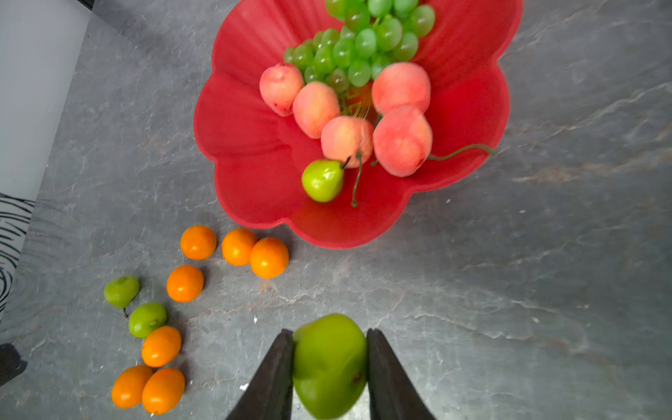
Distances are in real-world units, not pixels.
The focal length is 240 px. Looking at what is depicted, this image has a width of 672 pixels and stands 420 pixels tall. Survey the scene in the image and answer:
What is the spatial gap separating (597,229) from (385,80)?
164 mm

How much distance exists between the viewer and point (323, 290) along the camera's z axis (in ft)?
0.66

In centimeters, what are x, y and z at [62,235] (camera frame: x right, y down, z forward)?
(-40.1, 3.7, 35.4)

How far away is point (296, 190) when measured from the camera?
0.20 m

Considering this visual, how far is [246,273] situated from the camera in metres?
0.23

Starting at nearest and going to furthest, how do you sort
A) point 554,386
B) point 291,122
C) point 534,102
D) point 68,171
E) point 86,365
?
point 554,386 → point 534,102 → point 291,122 → point 86,365 → point 68,171

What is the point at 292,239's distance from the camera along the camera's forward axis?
22.1 centimetres

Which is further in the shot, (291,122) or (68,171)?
(68,171)

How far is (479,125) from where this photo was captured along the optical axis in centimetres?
14.0

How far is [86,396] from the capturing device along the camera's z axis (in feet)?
0.91

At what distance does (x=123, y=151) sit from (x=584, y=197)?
19.71 inches

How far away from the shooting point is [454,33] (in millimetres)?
174

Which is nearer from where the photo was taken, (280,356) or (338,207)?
(280,356)

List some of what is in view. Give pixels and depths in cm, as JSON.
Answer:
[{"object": "green pear", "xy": [329, 366], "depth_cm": 7.7}]

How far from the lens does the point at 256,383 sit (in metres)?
0.07

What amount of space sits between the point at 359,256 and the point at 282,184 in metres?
0.09

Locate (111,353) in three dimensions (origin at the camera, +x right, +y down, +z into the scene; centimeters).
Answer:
(-25.6, 15.9, 27.6)
